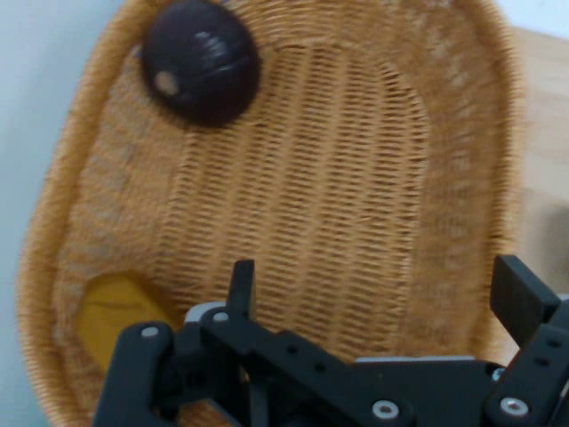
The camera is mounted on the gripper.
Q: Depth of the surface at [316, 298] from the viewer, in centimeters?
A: 33.6 centimeters
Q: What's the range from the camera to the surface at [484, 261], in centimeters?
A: 29.3 centimeters
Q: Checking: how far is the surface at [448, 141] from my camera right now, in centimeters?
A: 35.1 centimeters
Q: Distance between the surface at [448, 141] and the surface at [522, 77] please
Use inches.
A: 2.5 inches
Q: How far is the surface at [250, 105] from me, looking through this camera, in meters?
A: 0.372 meters
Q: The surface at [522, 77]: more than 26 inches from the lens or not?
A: no
